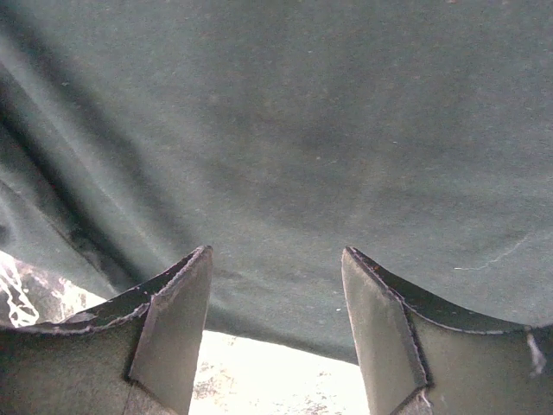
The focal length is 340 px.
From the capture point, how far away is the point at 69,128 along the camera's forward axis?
0.179 metres

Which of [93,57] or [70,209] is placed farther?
[70,209]

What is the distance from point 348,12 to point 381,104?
0.038 metres

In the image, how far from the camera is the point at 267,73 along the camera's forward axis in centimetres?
14.6

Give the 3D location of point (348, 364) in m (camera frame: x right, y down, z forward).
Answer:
(0.046, 0.102, 0.224)

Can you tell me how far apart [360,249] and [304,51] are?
0.100 metres

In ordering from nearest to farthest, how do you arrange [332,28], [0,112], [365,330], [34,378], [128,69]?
[34,378], [365,330], [332,28], [128,69], [0,112]

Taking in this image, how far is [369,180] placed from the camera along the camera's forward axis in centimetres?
15.9

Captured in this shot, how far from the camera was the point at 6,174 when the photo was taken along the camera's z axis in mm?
198

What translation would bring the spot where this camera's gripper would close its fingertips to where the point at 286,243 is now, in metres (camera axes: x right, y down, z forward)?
(0.005, -0.002, 0.037)

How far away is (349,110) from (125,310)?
11.6 cm

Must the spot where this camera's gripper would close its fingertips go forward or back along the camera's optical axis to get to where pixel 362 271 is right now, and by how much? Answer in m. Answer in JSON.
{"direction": "back", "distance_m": 0.033}

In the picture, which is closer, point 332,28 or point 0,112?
point 332,28

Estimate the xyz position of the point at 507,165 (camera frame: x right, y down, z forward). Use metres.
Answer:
(0.097, -0.020, 0.143)

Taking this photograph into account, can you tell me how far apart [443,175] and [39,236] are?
238 millimetres

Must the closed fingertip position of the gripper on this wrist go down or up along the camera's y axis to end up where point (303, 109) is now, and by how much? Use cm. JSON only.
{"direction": "up", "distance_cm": 6.5}

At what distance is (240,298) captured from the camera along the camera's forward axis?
21.2cm

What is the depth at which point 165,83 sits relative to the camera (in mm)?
157

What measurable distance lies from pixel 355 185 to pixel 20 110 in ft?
0.596

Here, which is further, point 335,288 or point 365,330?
point 335,288

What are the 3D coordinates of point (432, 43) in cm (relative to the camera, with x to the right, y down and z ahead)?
(5.8, -6.4, 12.8)

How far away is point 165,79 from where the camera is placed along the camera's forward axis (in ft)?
0.513

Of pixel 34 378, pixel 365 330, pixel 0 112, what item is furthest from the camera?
pixel 0 112

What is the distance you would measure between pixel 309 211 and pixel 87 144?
4.90 inches

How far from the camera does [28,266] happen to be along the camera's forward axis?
24.7 centimetres

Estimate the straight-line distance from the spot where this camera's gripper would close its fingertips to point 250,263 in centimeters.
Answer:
5.2

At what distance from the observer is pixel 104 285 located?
0.731 feet
